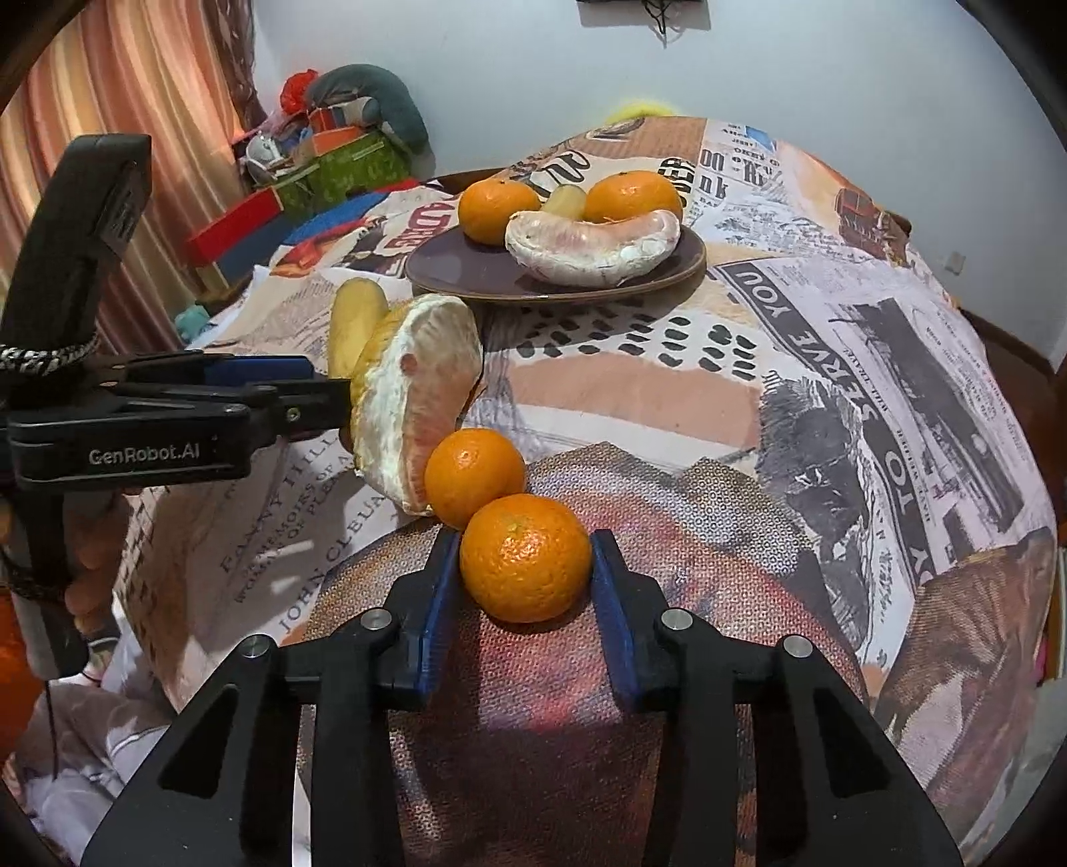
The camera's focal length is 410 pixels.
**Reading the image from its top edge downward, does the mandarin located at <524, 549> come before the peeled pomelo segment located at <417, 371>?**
no

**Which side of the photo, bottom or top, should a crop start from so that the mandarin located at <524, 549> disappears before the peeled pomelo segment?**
bottom

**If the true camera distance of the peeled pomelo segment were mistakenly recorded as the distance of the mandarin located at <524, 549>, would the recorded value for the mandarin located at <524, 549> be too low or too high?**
too high

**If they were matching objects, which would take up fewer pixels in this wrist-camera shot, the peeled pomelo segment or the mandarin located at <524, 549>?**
the peeled pomelo segment

